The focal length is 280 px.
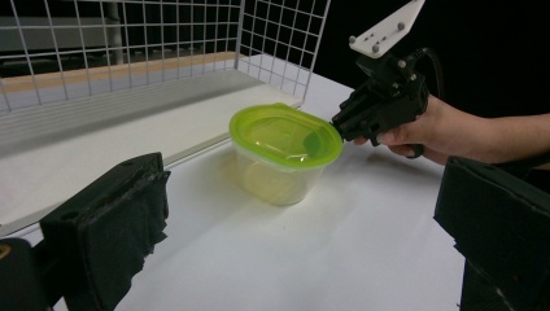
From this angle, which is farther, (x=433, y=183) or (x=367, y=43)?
(x=433, y=183)

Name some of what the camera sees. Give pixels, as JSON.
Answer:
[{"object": "container", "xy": [283, 154]}]

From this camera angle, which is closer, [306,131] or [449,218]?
[449,218]

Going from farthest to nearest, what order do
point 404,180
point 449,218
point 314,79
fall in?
point 314,79 > point 404,180 > point 449,218

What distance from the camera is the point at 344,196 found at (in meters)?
0.301

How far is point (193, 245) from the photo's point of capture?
21.5cm

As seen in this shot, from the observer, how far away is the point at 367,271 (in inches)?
8.95

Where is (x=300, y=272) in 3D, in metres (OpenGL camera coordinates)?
(0.019, -0.089, -0.214)

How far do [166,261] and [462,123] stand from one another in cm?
32.7

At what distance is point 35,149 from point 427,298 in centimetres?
35.0

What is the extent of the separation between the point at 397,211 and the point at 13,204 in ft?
1.084

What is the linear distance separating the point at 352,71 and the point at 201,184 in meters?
0.573

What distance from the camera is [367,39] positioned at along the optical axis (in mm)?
286

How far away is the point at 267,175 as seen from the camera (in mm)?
251

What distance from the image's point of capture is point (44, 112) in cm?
29.5

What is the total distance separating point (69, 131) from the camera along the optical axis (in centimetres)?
27.6

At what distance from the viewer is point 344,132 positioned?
1.009ft

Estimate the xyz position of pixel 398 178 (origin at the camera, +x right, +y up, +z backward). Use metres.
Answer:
(0.156, -0.028, -0.353)
